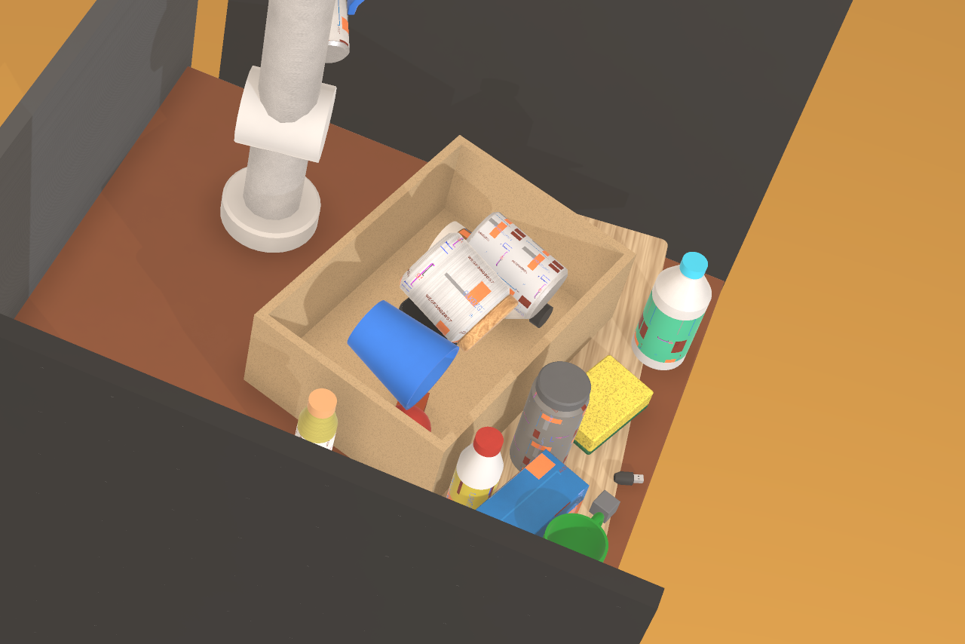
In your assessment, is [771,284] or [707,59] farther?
[771,284]

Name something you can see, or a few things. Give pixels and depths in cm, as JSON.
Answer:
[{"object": "bottle", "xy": [478, 469], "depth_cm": 208.5}]

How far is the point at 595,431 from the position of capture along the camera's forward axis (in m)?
2.255

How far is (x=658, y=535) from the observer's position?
3.315m

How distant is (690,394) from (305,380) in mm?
1457

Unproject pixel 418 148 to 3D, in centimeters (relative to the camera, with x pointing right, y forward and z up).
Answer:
(-8.9, 275.2, 23.9)

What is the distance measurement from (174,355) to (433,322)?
301mm

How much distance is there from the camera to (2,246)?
2099 millimetres

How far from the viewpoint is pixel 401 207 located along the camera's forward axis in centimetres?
231.9

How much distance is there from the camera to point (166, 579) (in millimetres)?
1689

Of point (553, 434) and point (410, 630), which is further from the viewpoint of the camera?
point (553, 434)

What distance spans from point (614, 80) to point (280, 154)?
1.636ft

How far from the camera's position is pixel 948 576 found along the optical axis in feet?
11.073

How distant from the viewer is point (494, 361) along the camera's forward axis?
232.5 cm

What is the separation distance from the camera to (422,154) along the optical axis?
9.044ft

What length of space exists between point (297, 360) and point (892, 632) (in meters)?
1.506

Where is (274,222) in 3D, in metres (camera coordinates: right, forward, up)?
(-0.245, 2.349, 0.117)

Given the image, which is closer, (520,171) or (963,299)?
(520,171)
